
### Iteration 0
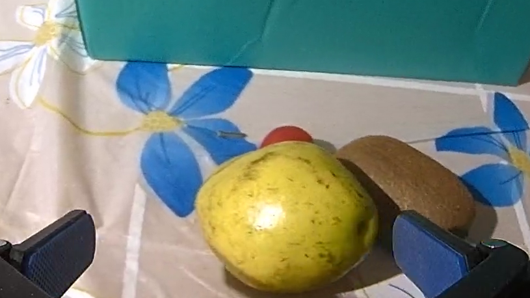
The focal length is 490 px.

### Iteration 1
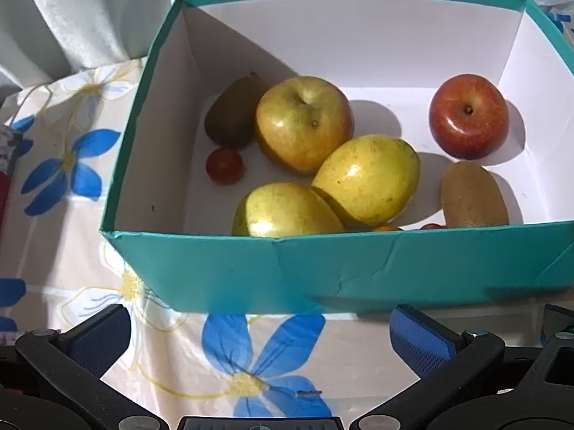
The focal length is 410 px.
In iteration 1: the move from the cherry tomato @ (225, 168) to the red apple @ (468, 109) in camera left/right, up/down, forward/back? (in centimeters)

17.6cm right, then 4.3cm up, then 3.4cm back

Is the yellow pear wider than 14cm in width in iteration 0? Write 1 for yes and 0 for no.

0

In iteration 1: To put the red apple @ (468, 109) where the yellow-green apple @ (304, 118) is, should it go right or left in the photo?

left

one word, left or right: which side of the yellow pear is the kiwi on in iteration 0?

right

